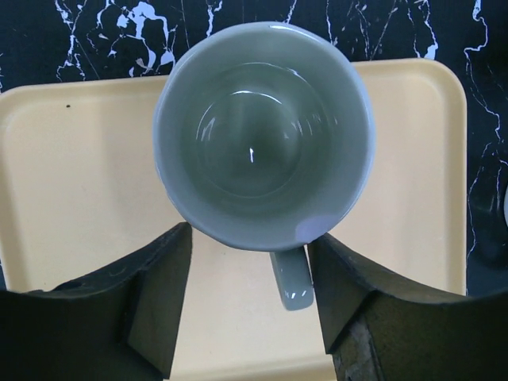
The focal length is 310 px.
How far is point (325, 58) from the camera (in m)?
0.120
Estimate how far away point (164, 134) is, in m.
0.113
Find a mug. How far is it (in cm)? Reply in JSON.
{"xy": [263, 121], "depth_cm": 18.7}
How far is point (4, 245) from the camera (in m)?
0.189
